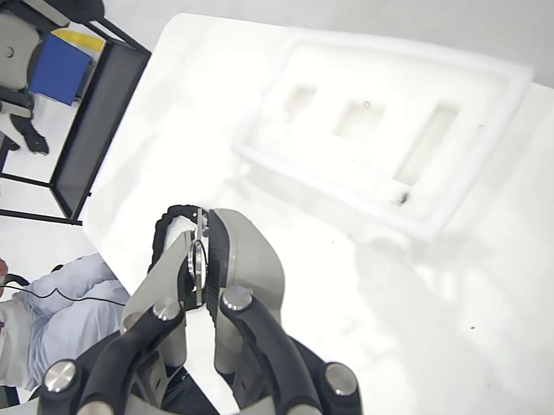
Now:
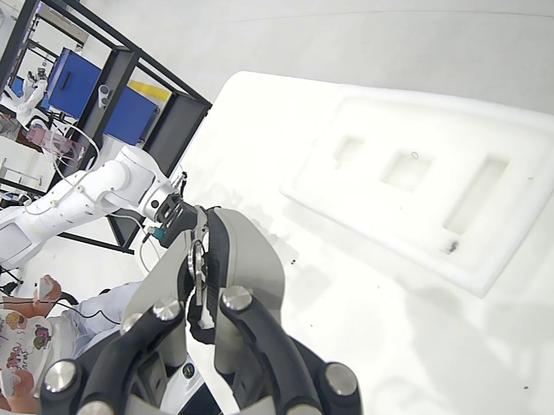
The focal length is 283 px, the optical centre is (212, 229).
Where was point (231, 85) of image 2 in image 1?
[170, 29]
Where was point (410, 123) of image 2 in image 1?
[361, 70]
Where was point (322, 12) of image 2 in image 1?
out of view
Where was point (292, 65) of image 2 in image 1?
[237, 8]
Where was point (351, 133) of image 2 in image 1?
[302, 83]
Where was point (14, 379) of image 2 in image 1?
out of view
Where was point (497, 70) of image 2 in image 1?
[440, 15]
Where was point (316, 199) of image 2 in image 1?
[269, 156]
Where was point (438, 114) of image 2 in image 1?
[390, 59]
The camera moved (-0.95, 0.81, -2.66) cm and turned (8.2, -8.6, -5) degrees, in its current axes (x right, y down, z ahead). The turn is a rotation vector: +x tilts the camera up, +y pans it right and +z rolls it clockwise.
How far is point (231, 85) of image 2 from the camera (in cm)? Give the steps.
Same point in image 1: (170, 29)
Lens distortion: small
With the camera's turn undone = (170, 29) rotated by (-8.2, 8.6, 5) degrees = (229, 85)
Shift in x = 229 - 231 = -2 px, too small to triangulate
Depth by eye ≈ 72.1 cm
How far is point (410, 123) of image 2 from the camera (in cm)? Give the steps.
Same point in image 1: (361, 70)
Lens distortion: too large to triangulate
Depth by eye ≈ 36.5 cm
